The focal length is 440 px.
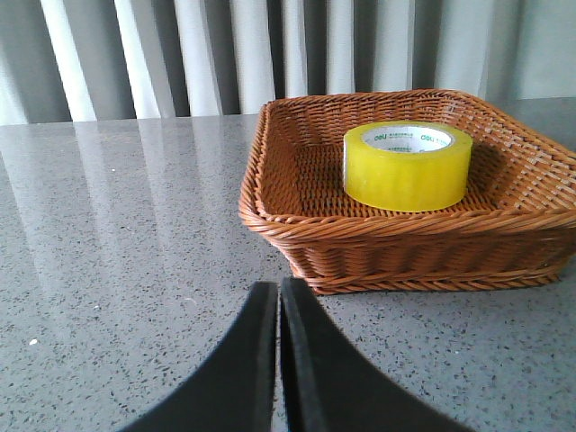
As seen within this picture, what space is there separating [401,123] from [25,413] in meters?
0.38

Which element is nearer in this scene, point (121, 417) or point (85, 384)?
point (121, 417)

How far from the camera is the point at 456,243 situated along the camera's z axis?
263mm

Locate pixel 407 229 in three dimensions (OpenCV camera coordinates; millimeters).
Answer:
(67, 18, 249)

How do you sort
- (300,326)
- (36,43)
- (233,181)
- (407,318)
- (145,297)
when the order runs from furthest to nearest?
1. (36,43)
2. (233,181)
3. (145,297)
4. (407,318)
5. (300,326)

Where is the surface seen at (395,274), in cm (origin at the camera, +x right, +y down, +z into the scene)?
(7.0, 5.1, 28.8)

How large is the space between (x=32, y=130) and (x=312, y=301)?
78.2 cm

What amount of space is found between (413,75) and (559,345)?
23.60 inches

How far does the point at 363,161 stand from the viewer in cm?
38.0

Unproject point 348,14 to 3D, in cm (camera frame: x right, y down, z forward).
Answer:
(9.4, -28.4, 69.5)

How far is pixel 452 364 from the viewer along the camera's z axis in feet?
0.80

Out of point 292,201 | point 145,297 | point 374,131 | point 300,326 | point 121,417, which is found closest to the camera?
point 300,326

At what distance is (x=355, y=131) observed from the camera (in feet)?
1.41

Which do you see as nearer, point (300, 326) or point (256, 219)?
point (300, 326)

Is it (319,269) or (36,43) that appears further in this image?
(36,43)

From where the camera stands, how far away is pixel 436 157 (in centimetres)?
35.9

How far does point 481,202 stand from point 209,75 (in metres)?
0.50

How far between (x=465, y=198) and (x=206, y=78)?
492 mm

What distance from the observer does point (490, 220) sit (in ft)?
0.82

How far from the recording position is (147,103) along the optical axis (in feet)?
2.48

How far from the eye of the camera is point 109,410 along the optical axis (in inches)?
9.09

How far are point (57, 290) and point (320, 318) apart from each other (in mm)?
302

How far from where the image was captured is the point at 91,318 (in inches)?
11.72
